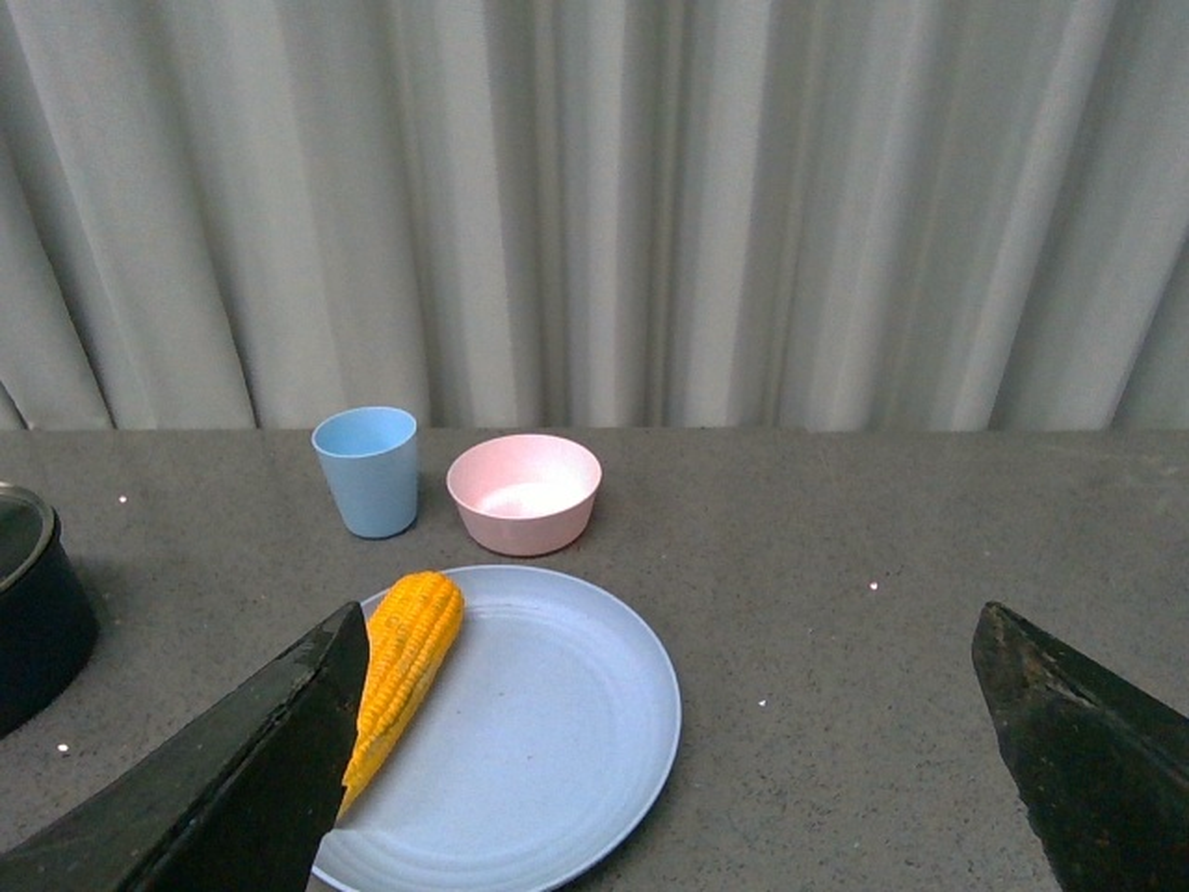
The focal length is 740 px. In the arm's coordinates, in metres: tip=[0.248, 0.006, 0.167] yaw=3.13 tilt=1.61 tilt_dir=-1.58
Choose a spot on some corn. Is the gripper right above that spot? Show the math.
Corn: at (405, 669)
Going straight down, the gripper lands: below the image
Gap right in the image ≈ -0.118 m
Gap up in the image ≈ 0.225 m
Image right, in the arm's axes = (cos(yaw), sin(yaw)) = (cos(3.13), sin(3.13)) = (-1.000, 0.012)
Image up, in the arm's axes = (-sin(yaw), cos(yaw)) = (-0.012, -1.000)
Move = gap right · image right + gap up · image up = -0.118 · (-1.000, 0.012) + 0.225 · (-0.012, -1.000) = (0.115, -0.226) m
New position = tip + move = (0.248, 0.006) + (0.115, -0.226) = (0.363, -0.220) m
Distance to move = √(0.115² + (-0.226)²) = 0.254 m
Lined up (within 0.02 m)? 0.254 ≥ 0.02, so no
